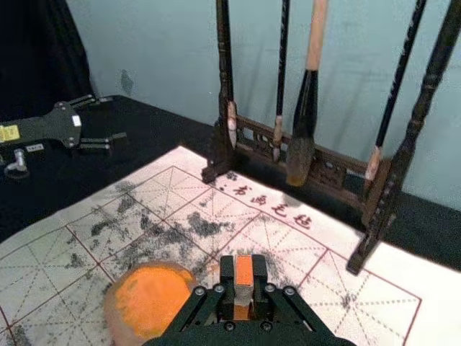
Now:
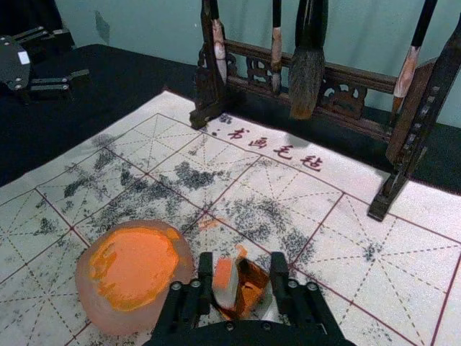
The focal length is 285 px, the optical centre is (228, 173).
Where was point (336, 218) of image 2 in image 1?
[320, 270]
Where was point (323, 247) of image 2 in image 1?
[308, 294]
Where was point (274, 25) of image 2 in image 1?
[277, 114]
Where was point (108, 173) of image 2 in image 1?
[129, 217]
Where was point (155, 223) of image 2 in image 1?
[170, 265]
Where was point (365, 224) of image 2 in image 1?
[344, 277]
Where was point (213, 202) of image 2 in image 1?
[219, 249]
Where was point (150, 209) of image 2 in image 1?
[166, 252]
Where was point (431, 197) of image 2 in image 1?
[397, 257]
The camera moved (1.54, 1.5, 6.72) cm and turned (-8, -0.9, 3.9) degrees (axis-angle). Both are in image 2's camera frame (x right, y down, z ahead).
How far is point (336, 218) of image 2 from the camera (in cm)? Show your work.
In image 1: (320, 270)
Lens distortion: small
Without the rotation = (320, 270) rotated by (8, 0.9, -3.9) degrees = (327, 221)
Parallax in x = 327 - 336 = -9 px, too small to triangulate
Estimated depth ≈ 26.0 cm
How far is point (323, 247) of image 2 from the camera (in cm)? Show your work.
In image 1: (308, 294)
Lens distortion: small
Without the rotation = (308, 294) rotated by (8, 0.9, -3.9) degrees = (315, 244)
Parallax in x = 315 - 323 = -8 px, too small to triangulate
Estimated depth ≈ 24.1 cm
